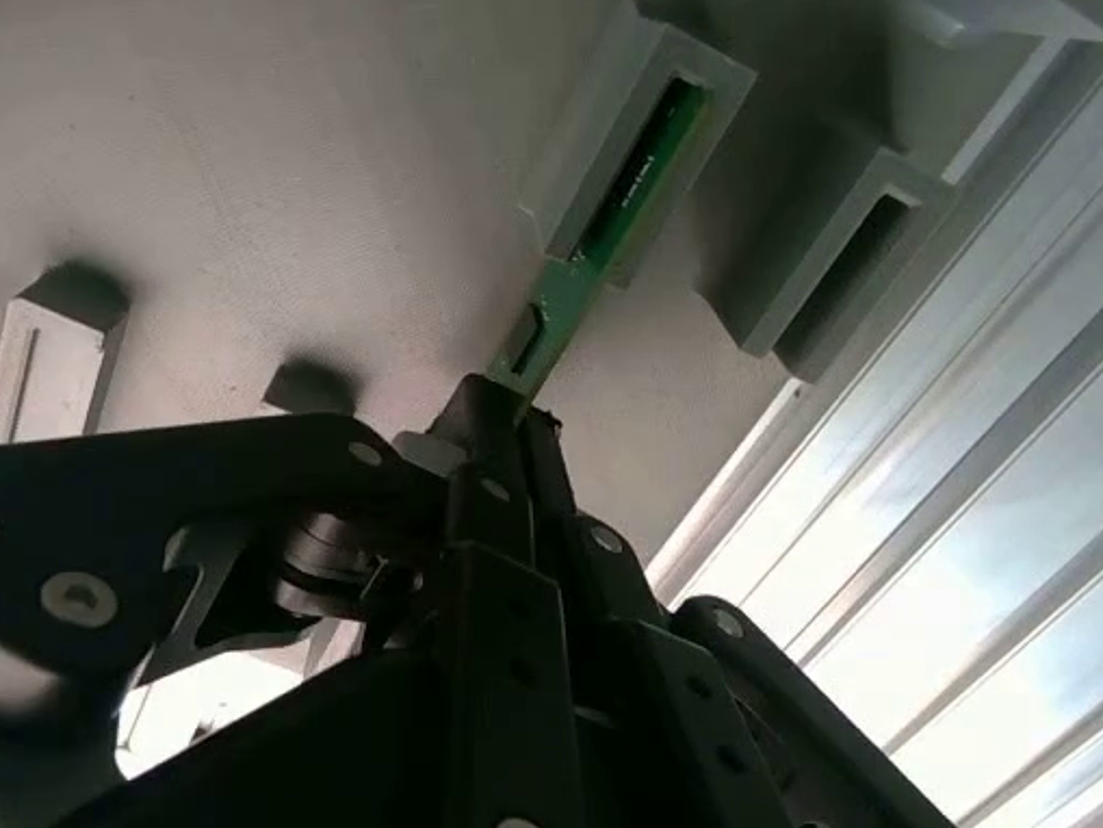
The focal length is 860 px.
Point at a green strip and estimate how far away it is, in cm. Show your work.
Pixel: (566, 289)
Opposite edges: (502, 382), (704, 92)
Size in the image = √((704 - 502)² + (382 - 92)²) = 353 px
Real size ≈ 5.9 cm
Distance from the camera = focal length × real size / size in the image = 860 × 5.9 / 353 = 14.4 cm
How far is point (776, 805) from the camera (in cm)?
8.2
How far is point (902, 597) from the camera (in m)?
0.198
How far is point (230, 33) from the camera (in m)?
0.137
